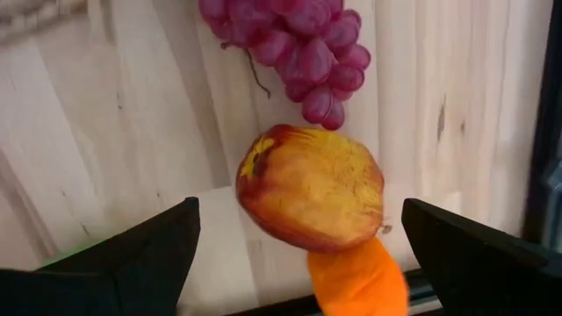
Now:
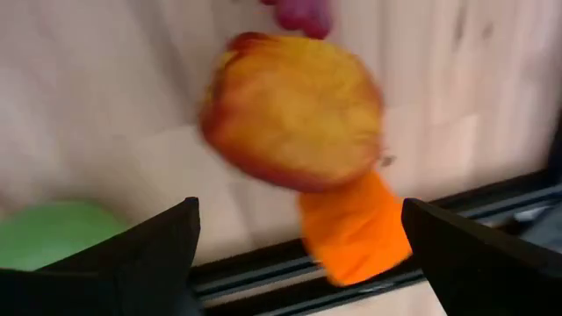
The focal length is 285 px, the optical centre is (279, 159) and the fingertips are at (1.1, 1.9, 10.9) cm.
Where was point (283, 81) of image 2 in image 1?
[311, 165]
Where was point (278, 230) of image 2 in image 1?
[288, 287]
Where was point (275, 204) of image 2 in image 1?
[287, 261]
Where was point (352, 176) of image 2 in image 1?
[360, 241]
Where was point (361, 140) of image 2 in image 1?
[368, 210]
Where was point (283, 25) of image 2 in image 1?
[306, 119]
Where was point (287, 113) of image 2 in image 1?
[313, 189]
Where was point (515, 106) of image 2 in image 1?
[490, 185]
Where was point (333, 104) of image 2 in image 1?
[347, 183]
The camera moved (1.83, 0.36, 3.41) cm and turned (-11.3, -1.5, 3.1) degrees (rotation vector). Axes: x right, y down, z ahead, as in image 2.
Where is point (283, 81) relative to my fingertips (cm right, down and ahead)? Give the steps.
Same point in image 1: (311, 165)
Lens distortion: small
Without the rotation = (311, 165) rotated by (11.3, 1.5, -3.1) degrees = (318, 106)
Parallax in x = 318 − 283 = 35 px
Pixels from centre = 318 − 279 = 39 px
Depth = (focal length × move right − pixels from centre × move ahead) ÷ parallax = (285 × 1.83 − 39 × 3.41) ÷ 35 = (521.55 − 132.99) ÷ 35 = 388.56 ÷ 35 = 11.1 cm
Right of the camera = (x − centre x) × depth ÷ focal length = (283 − 279) × 11.1 ÷ 285 = 0.2 cm
Down from the camera = (y − centre y) × depth ÷ focal length = (81 − 159) × 11.1 ÷ 285 = -3.0 cm
From the fingertips = (right, down, depth) − fingertips = (0.2, -3.0, 11.1) − (1.1, 1.9, 10.9) = (-0.9, -4.9, 0.2) cm
Would closing now pinch that exact spot? no
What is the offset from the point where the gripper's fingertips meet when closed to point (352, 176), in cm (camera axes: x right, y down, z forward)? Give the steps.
Same point in image 1: (360, 241)
Lens distortion: small
Without the rotation = (360, 241) rotated by (11.3, 1.5, -3.1) degrees = (368, 179)
Parallax in x = 368 − 352 = 16 px
Pixels from centre = 368 − 279 = 89 px
Depth = (focal length × move right − pixels from centre × move ahead) ÷ parallax = (285 × 1.83 − 89 × 3.41) ÷ 16 = (521.55 − 303.49) ÷ 16 = 218.06 ÷ 16 = 13.6 cm
Right of the camera = (x − centre x) × depth ÷ focal length = (352 − 279) × 13.6 ÷ 285 = 3.5 cm
Down from the camera = (y − centre y) × depth ÷ focal length = (176 − 159) × 13.6 ÷ 285 = 0.8 cm
From the fingertips = (right, down, depth) − fingertips = (3.5, 0.8, 13.6) − (1.1, 1.9, 10.9) = (2.4, -1.1, 2.7) cm
Would closing now pinch that exact spot? no
